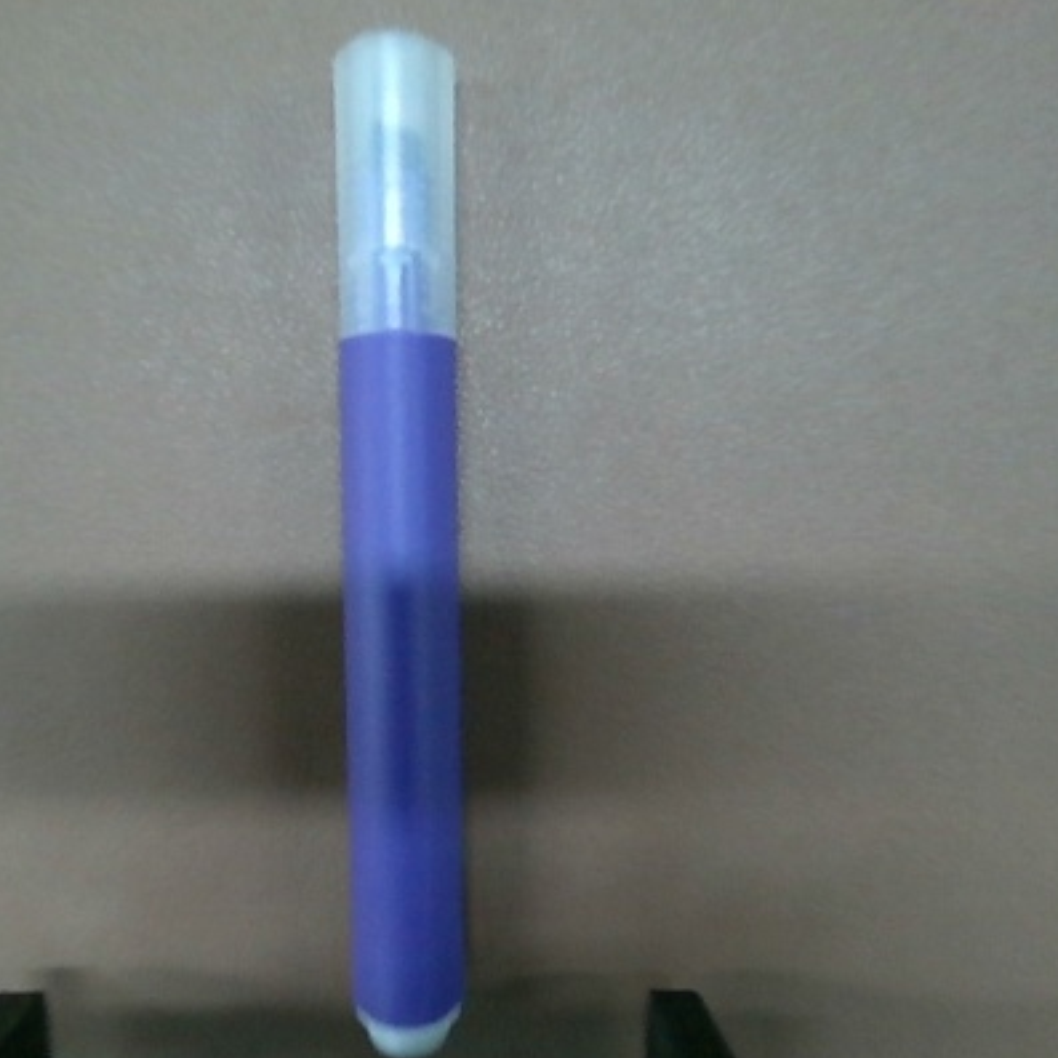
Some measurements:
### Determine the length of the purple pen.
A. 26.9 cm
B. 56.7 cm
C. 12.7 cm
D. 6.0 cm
C

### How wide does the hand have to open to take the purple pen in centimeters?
1.4 cm

